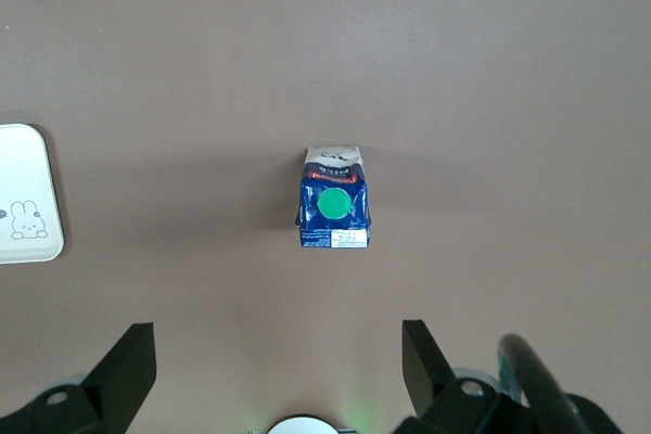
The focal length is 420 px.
Relative to the hand, does the green cap fall on the left or right?
Answer:
right
Give the along-axis distance from the fingertip plane to the green cap. [mm] Leave out the unit.
Answer:
273
